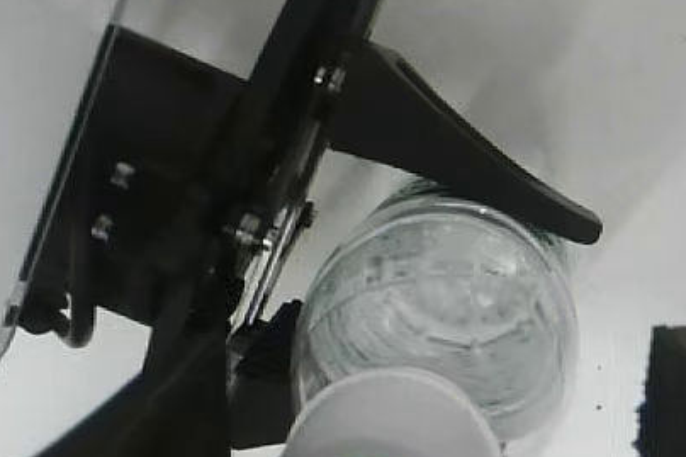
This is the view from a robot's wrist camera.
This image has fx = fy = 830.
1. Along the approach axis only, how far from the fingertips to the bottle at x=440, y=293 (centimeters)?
5.2
